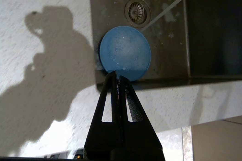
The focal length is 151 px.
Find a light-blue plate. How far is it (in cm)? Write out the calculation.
Pixel: (125, 53)
Edge pixels: (99, 44), (150, 59)
Span in pixels = sqrt((150 - 99)^2 + (59 - 44)^2) = 53 px
Actual span: about 20.0 cm
Depth = focal length * actual span / span in pixels = 151 * 20.0 / 53 = 57.0 cm
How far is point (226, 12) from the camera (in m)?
0.502
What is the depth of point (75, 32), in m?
0.284
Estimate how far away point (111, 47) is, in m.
0.528
